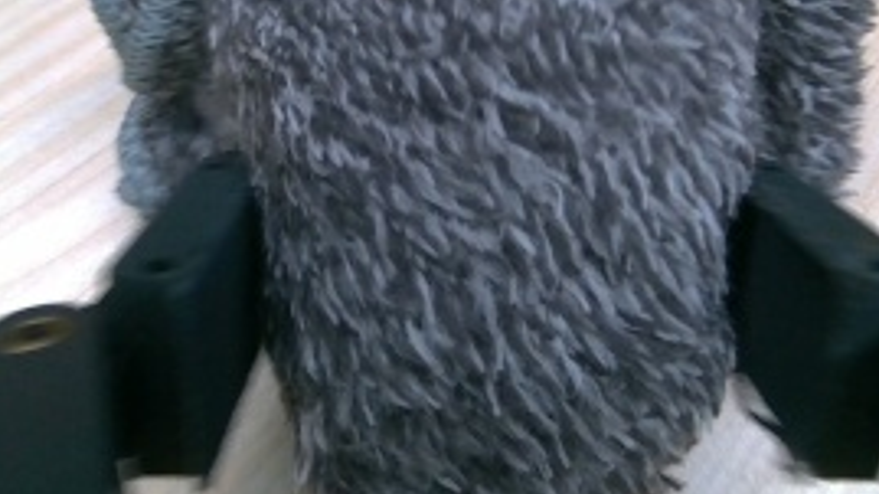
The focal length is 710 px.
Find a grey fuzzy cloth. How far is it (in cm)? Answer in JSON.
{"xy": [498, 96], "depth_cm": 7.5}
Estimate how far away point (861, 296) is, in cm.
6.5
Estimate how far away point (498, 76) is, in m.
0.07
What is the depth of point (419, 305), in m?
0.07
